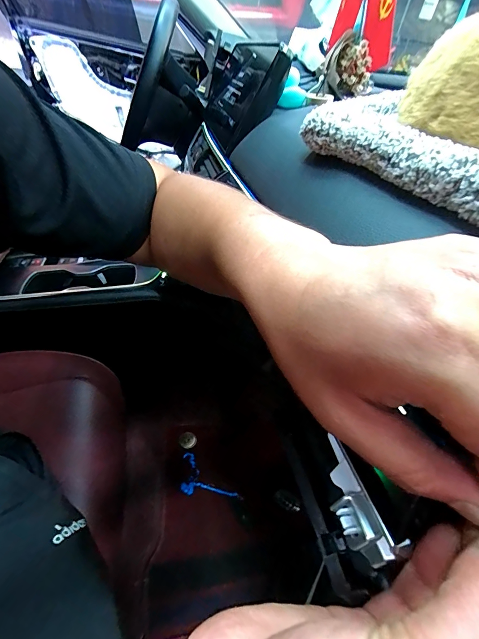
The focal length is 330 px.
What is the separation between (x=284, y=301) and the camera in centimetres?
13.9

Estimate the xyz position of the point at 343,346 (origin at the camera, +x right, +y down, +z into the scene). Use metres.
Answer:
(0.035, 0.009, 0.111)

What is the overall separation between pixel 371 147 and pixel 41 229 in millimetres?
245

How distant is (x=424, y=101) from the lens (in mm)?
211

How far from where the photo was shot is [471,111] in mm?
188

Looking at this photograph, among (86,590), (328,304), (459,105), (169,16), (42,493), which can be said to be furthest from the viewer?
(169,16)

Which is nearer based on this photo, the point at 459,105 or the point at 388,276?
the point at 388,276

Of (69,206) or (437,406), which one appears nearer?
(437,406)

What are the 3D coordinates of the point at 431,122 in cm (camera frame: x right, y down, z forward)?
(12.4, -12.7, 21.1)

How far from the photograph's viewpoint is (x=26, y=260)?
70.2 centimetres

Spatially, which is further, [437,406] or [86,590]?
[86,590]

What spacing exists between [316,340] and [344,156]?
0.648 ft

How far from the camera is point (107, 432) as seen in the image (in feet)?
1.895

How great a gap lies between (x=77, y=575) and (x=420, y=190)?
0.408 m

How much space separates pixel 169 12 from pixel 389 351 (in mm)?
899

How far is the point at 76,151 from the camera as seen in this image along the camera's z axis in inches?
9.62

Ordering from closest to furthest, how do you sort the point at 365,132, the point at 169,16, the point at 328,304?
1. the point at 328,304
2. the point at 365,132
3. the point at 169,16

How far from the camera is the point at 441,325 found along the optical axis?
0.306ft

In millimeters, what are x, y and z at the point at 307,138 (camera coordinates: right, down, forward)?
(58, -154, 278)

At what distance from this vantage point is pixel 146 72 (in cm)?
72.4

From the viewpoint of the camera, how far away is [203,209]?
240 millimetres

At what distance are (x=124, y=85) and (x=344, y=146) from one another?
60.65 inches

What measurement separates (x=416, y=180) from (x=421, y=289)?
0.125 meters
